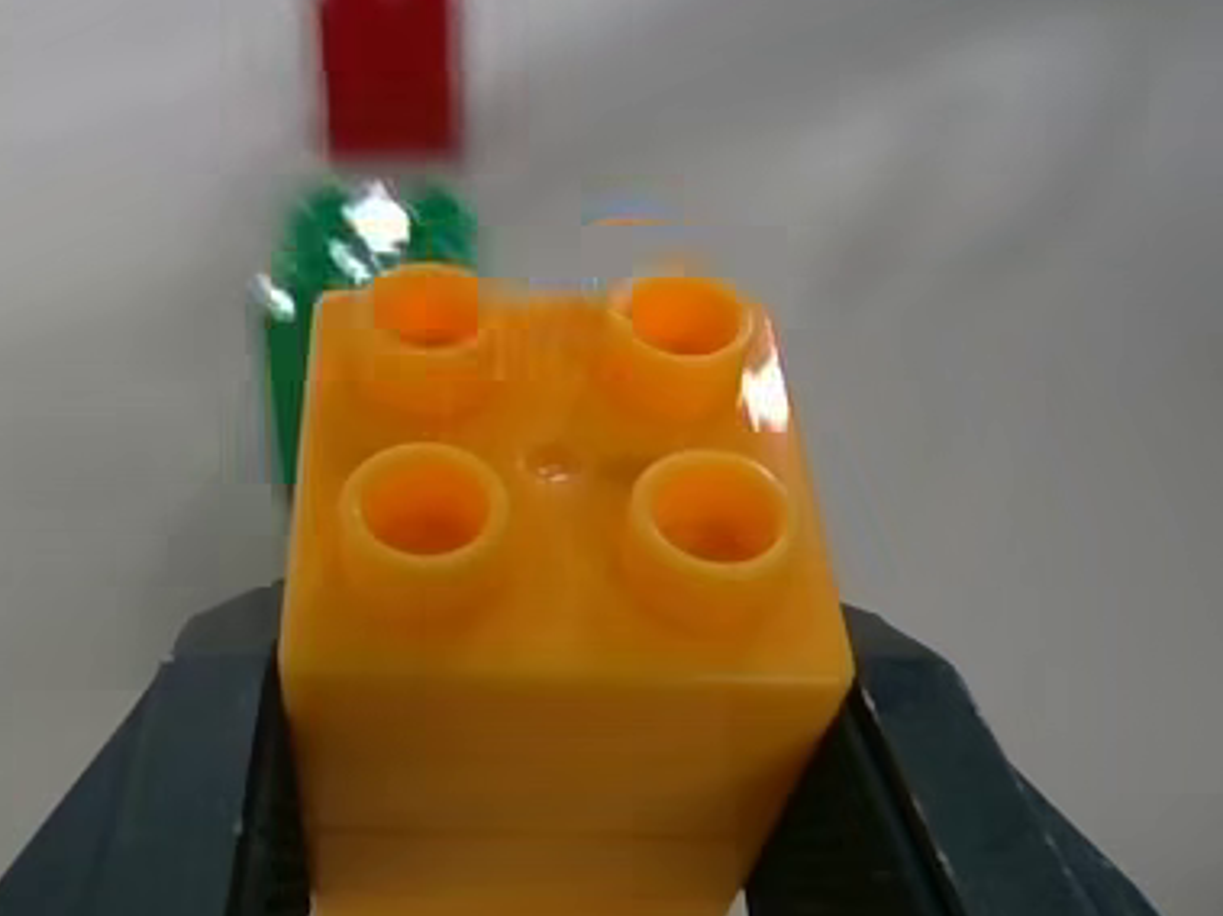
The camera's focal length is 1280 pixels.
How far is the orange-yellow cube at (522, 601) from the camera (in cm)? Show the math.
True span ≈ 3.3 cm
Edges: (286, 596), (838, 610)
Span in the image = sqrt((838 - 286)^2 + (610 - 596)^2) = 552 px
Distance = focal length * true span / span in the image = 1280 * 3.3 / 552 = 7.7 cm
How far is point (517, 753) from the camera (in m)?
0.078
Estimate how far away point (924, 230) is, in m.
0.247
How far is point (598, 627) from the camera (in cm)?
7.5
